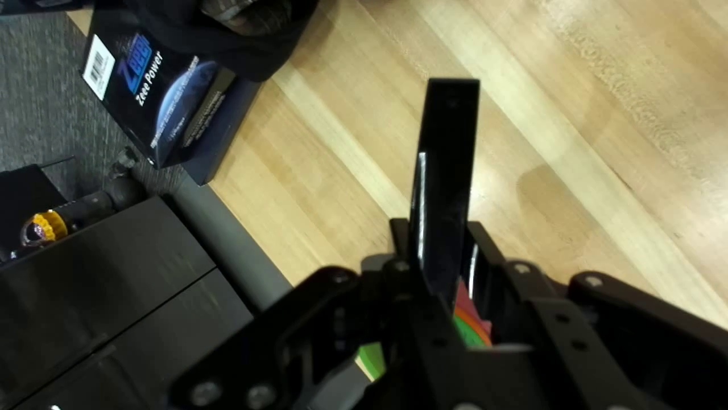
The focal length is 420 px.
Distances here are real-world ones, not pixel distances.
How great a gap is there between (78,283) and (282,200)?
2.080 m

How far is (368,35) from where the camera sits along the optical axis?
0.306 metres

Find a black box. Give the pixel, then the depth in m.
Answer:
(153, 91), 0.370 m

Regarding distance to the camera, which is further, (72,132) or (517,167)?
(72,132)

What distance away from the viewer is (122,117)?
16.30 inches

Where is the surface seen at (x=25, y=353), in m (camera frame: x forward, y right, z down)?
(1.758, -1.428, 0.626)

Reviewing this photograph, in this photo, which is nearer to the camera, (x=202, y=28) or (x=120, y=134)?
(x=202, y=28)

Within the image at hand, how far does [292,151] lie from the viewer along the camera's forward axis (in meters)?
0.394

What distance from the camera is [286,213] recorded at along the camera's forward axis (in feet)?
1.425

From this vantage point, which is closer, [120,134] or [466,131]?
[466,131]

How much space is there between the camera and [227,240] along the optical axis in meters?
2.390

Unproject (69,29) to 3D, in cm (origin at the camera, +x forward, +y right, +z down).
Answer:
(239.0, -169.1, -100.3)

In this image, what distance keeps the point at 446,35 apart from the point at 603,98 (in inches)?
4.11

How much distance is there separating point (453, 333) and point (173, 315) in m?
2.454

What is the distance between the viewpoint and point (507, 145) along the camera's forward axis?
0.286 metres

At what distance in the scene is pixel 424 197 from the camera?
5.91 inches

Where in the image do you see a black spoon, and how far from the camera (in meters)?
[447, 164], 0.148 meters

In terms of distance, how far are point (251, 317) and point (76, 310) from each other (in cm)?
89.4

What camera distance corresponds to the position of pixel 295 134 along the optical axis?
383 millimetres
